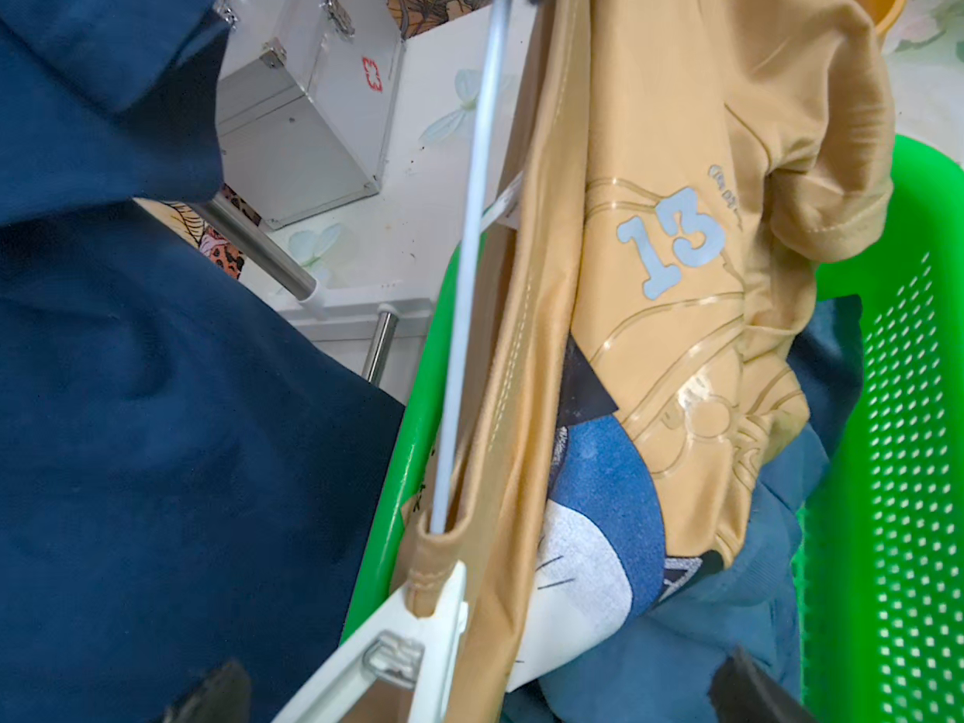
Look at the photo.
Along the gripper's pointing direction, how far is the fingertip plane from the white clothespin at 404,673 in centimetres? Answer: To be level with the white clothespin at 404,673, the gripper must still advance 2.3 cm.
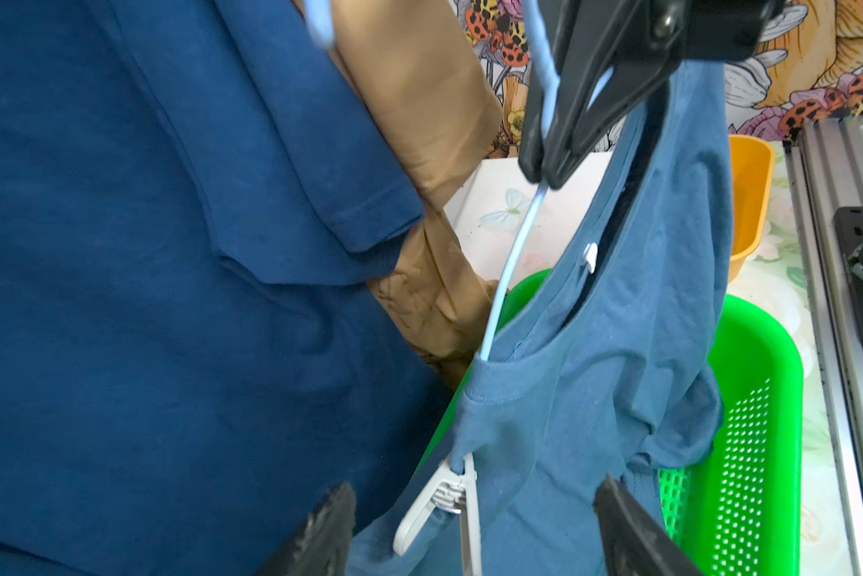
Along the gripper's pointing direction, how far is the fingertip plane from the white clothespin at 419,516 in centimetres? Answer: To be level with the white clothespin at 419,516, the gripper must still advance 3.8 cm.
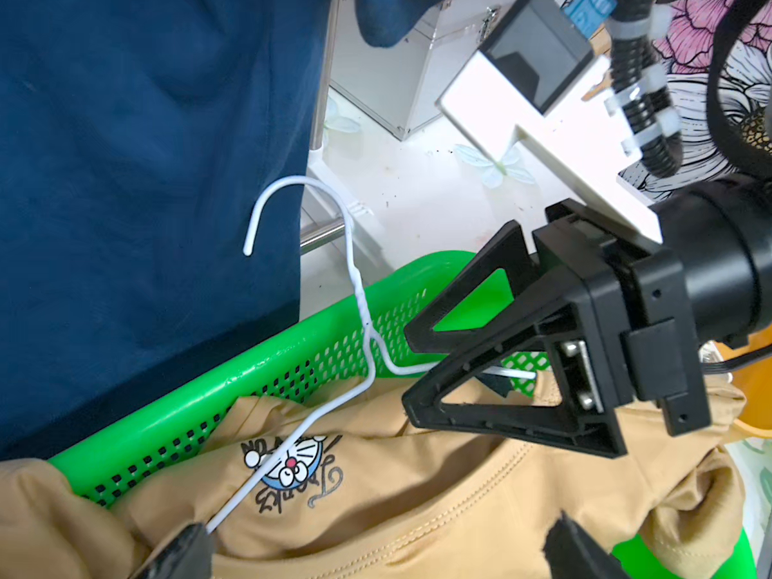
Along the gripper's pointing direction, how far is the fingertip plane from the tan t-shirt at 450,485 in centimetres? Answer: To be level with the tan t-shirt at 450,485, the gripper must still advance 9.8 cm.
